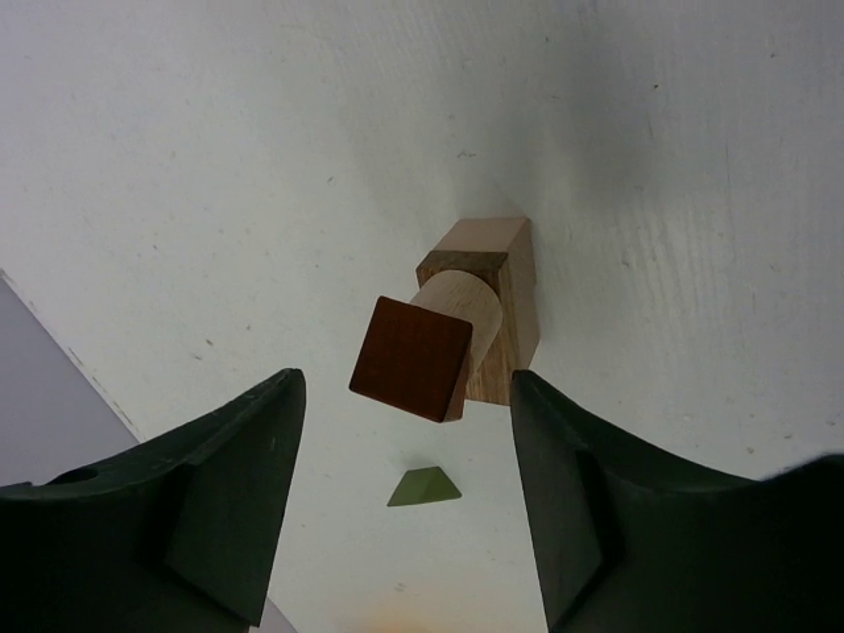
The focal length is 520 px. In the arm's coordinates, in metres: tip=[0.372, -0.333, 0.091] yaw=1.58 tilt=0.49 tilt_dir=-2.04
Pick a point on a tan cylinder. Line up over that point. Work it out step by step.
Tan cylinder: pixel (452, 293)
Where the gripper would land: (501, 266)
Offset right in the image ≈ 0.001 m
Offset up in the image ≈ 0.021 m, after correcting for the viewing angle (in raw pixels, the point is below the landing spot)
Image right, in the arm's axes = (cos(yaw), sin(yaw)) = (cos(1.58), sin(1.58)) = (-0.009, 1.000)
Image up, in the arm's axes = (-sin(yaw), cos(yaw)) = (-1.000, -0.009)
Move = offset right × image right + offset up × image up = 0.001 × (-0.009, 1.000) + 0.021 × (-1.000, -0.009) = (-0.021, 0.001) m
Target = tip + move = (0.372, -0.333) + (-0.021, 0.001) = (0.351, -0.332) m
Distance to move = √((-0.021)² + 0.001²) = 0.021 m
Lined up already (within 0.02 m)? 0.021 ≥ 0.02, so no
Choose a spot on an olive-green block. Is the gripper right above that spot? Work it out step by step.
Olive-green block: pixel (426, 484)
Where the gripper would land: (501, 266)
Offset right in the image ≈ -0.029 m
Offset up in the image ≈ -0.150 m
Image right, in the arm's axes = (cos(yaw), sin(yaw)) = (cos(1.58), sin(1.58)) = (-0.009, 1.000)
Image up, in the arm's axes = (-sin(yaw), cos(yaw)) = (-1.000, -0.009)
Move = offset right × image right + offset up × image up = -0.029 × (-0.009, 1.000) + (-0.150) × (-1.000, -0.009) = (0.150, -0.028) m
Target = tip + move = (0.372, -0.333) + (0.150, -0.028) = (0.522, -0.361) m
Distance to move = √(0.150² + (-0.028)²) = 0.153 m
Lined up (within 0.02 m)? 0.153 ≥ 0.02, so no
